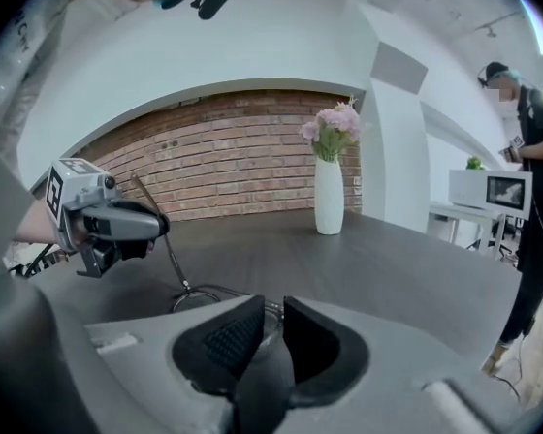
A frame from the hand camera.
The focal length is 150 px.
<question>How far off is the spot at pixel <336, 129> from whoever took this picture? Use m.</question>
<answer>Looks like 0.241 meters.</answer>
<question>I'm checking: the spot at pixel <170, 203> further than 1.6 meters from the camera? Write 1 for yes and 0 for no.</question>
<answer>0</answer>
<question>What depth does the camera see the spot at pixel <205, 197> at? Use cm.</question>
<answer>Roughly 77.2 centimeters.</answer>
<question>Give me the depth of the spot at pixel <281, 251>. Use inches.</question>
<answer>Around 11.4 inches.</answer>
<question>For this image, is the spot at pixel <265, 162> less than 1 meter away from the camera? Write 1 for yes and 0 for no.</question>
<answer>1</answer>
